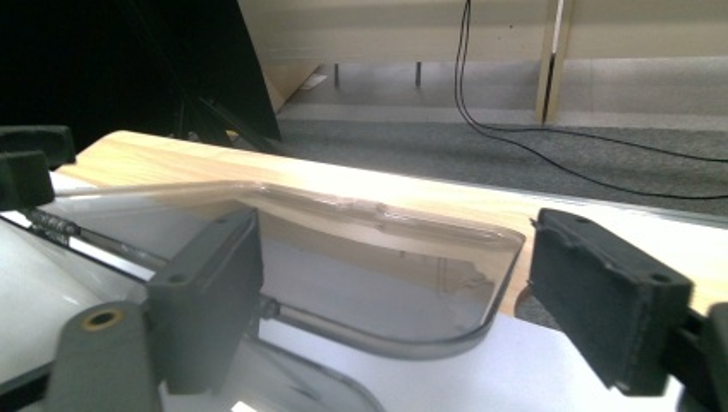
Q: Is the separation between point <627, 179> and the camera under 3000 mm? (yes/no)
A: yes
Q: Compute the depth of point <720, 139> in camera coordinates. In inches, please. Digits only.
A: 44.1
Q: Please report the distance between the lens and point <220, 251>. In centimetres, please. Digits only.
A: 7.7
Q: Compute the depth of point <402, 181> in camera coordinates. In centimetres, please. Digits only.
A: 30.6
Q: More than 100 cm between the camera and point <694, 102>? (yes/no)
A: yes
